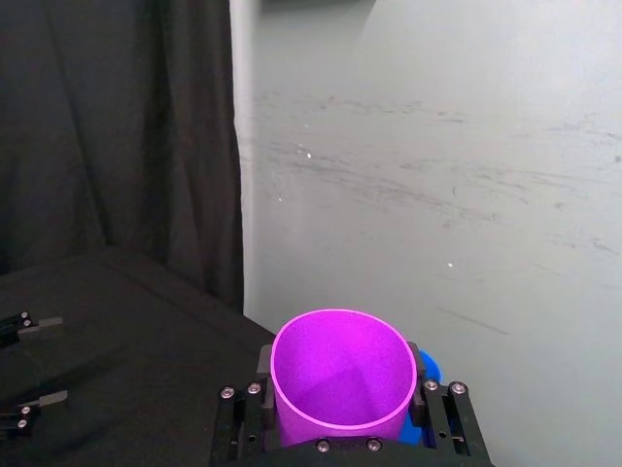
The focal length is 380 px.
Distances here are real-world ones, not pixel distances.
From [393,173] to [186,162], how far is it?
45.2 cm

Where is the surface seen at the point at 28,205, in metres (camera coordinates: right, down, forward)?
(-0.503, -0.051, 0.678)

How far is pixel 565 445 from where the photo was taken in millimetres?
613

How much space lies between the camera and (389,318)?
776 mm

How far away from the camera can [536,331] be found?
0.589 m

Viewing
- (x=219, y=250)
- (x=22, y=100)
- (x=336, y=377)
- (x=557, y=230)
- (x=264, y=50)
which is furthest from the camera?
(x=219, y=250)

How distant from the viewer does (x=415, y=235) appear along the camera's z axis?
682 millimetres

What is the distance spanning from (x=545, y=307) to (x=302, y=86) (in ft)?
1.886

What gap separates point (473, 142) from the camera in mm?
572

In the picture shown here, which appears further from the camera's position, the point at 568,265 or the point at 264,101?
the point at 264,101

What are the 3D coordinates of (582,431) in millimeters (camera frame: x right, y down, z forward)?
(423, 306, 589)

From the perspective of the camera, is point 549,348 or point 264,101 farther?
point 264,101

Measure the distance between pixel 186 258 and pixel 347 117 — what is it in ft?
1.638

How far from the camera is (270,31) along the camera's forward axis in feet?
2.512

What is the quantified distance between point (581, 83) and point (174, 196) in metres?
0.753

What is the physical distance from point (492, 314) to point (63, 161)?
0.797 meters

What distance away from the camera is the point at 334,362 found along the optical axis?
164 mm

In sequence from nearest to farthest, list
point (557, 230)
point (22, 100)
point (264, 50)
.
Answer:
point (557, 230) < point (22, 100) < point (264, 50)

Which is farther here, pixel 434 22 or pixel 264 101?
pixel 264 101

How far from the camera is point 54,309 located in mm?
581

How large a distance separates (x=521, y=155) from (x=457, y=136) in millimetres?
95

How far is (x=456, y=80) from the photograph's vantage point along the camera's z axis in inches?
22.15

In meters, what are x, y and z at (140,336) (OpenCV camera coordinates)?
(-0.235, 0.141, 0.527)
